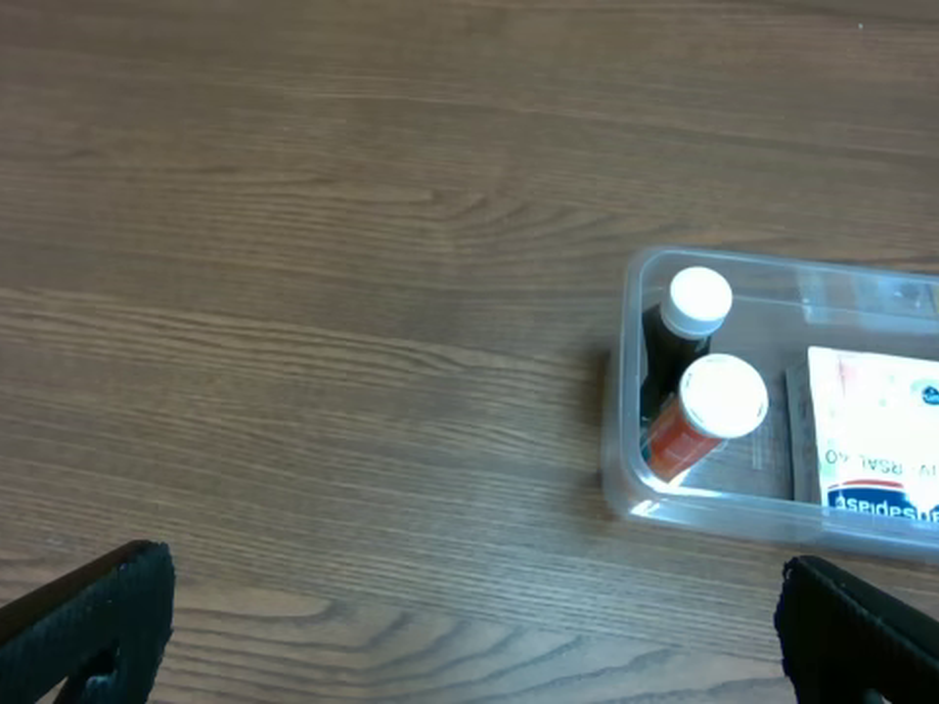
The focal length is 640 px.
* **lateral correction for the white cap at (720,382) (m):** right by 0.098
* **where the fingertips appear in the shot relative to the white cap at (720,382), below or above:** below
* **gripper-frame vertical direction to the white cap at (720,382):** down
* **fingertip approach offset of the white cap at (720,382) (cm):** 15.0
